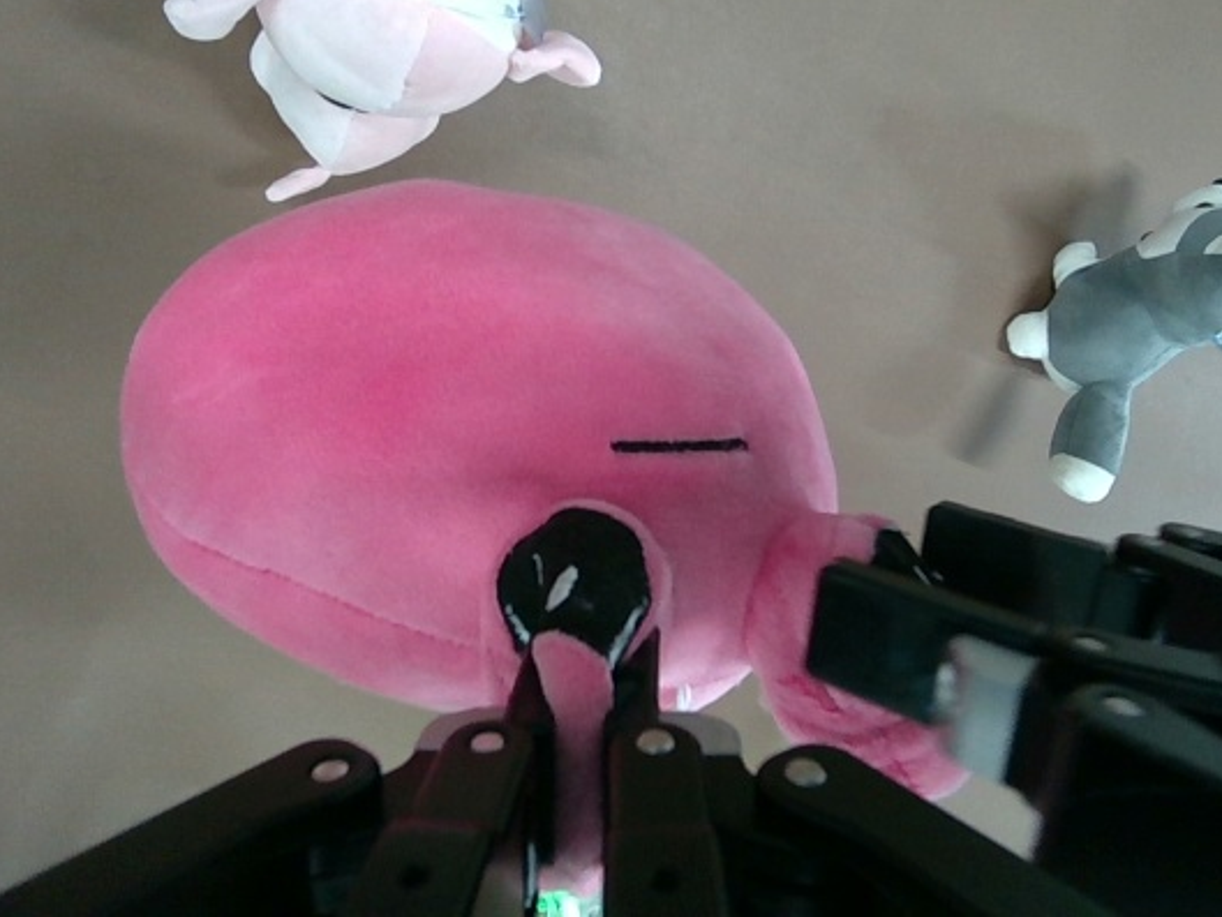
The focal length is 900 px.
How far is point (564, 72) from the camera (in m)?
0.38
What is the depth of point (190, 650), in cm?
54.4
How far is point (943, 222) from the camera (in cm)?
68.2
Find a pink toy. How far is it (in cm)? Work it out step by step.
Pixel: (456, 419)
Opposite edges: (232, 619), (824, 438)
Size in pixels = √((824 - 232)² + (619 - 438)²) = 619 px
Real size ≈ 12.8 cm
Depth = focal length × real size / size in pixels = 900 × 12.8 / 619 = 18.6 cm
